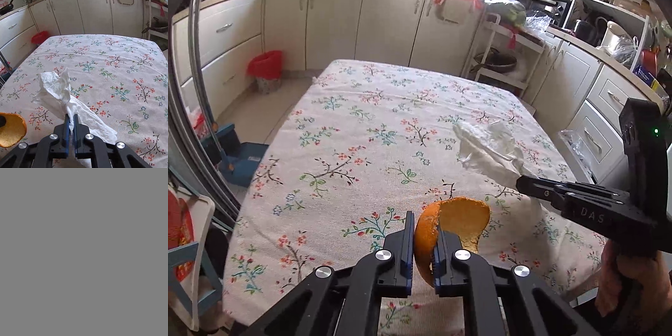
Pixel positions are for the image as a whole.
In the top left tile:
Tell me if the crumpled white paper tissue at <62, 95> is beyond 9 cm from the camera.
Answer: yes
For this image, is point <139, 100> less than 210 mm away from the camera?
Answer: yes
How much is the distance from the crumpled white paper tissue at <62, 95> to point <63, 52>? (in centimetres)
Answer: Approximately 23.1 cm.
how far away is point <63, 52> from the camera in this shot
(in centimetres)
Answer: Around 31.6 cm.
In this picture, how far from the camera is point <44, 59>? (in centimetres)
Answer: Close to 30.4 cm.
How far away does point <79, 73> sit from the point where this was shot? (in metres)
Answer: The depth is 0.233 m.
